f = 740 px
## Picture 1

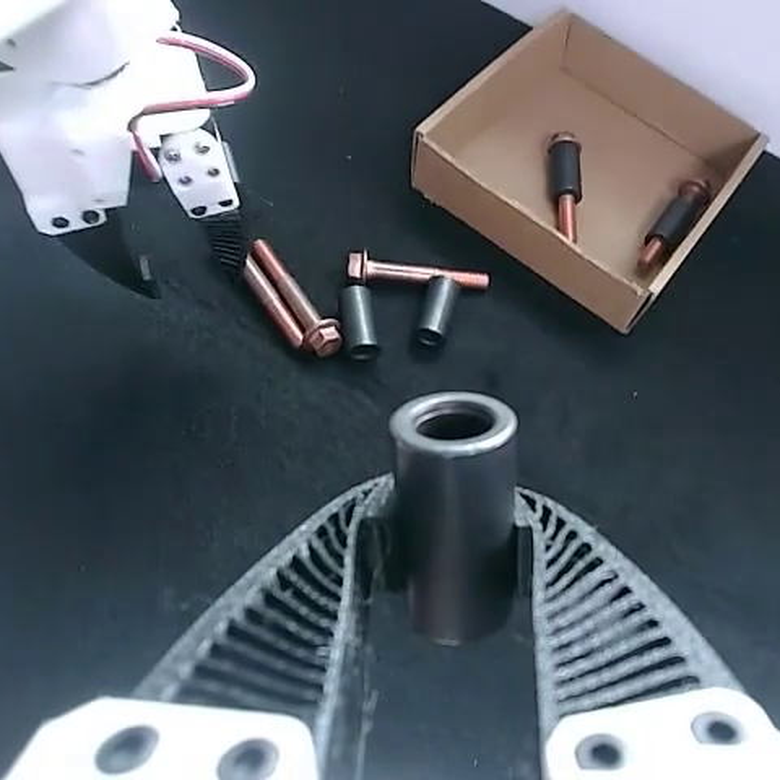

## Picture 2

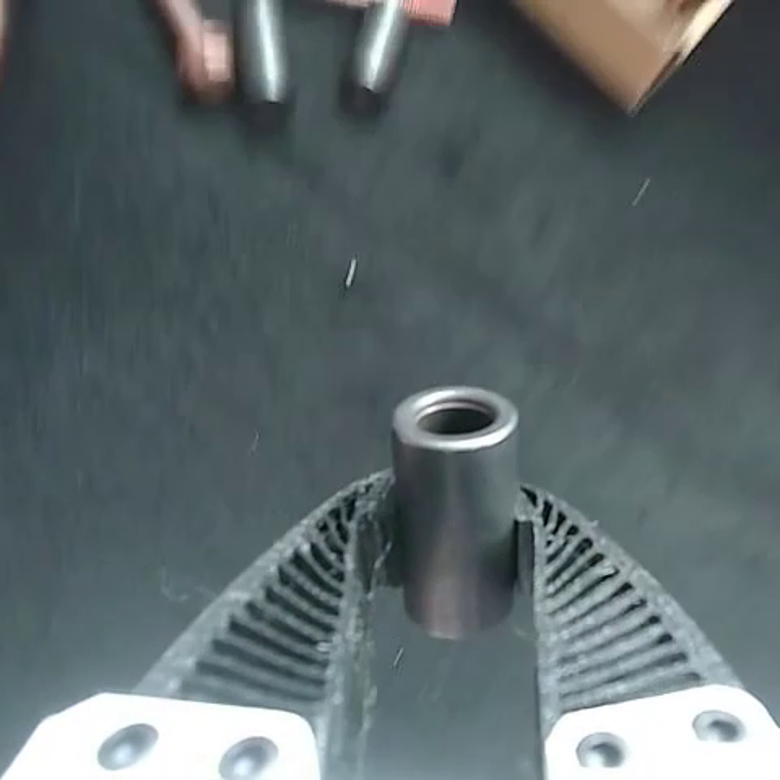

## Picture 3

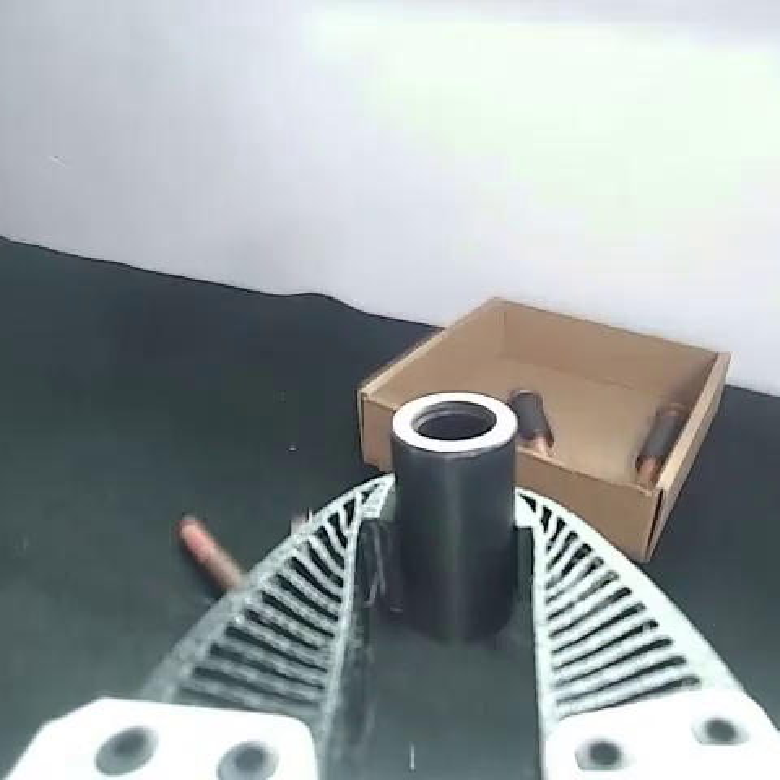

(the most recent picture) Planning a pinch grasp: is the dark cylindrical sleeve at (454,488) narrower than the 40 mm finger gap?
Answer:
Yep
